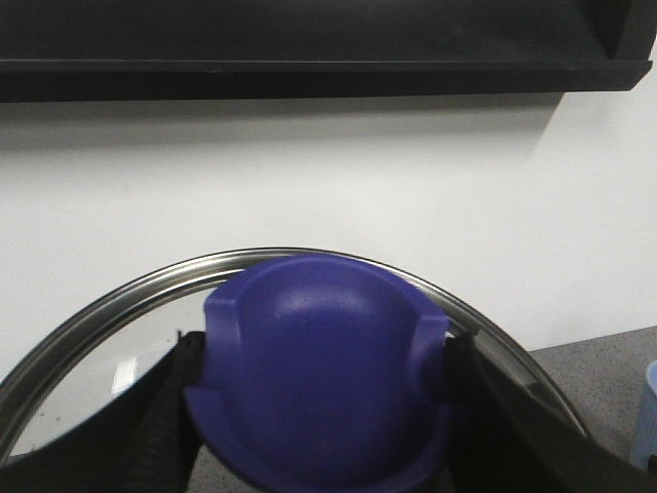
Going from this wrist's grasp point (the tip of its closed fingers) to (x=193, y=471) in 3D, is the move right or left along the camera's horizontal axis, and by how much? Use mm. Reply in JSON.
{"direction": "left", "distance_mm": 21}

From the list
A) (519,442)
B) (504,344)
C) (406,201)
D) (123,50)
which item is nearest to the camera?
(519,442)

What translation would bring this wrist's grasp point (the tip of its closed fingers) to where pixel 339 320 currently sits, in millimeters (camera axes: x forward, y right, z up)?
(2, 3, 11)

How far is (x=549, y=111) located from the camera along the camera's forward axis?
0.451 m

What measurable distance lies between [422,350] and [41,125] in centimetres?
31.2

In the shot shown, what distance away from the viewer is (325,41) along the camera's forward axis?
317 mm

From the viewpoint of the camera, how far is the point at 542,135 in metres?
0.458

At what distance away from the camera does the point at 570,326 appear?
579 mm

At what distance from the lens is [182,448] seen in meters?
0.077

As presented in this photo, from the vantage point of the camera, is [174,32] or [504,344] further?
[174,32]

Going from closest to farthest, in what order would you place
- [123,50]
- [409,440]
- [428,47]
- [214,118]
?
[409,440]
[123,50]
[428,47]
[214,118]

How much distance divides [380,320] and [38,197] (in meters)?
0.307

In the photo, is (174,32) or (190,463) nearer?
(190,463)

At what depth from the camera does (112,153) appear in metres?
0.346

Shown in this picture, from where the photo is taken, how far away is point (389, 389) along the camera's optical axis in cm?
10.7

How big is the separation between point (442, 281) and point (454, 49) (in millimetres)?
225

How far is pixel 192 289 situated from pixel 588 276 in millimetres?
498

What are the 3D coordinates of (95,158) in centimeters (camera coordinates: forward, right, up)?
(34.4, -15.7, 4.6)

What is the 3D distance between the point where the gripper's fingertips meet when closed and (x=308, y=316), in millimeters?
13

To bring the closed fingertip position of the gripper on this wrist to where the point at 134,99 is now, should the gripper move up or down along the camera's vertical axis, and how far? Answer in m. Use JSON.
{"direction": "up", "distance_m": 0.105}

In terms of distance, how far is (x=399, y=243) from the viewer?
17.83 inches

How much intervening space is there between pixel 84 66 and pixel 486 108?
1.010ft

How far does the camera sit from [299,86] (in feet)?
1.025

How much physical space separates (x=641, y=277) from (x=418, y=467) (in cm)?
59.4

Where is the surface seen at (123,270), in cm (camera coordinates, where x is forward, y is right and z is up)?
(37.8, -15.3, -3.3)

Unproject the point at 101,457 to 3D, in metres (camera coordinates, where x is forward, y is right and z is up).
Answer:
(0.066, -0.030, -0.030)

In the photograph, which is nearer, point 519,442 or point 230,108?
point 519,442
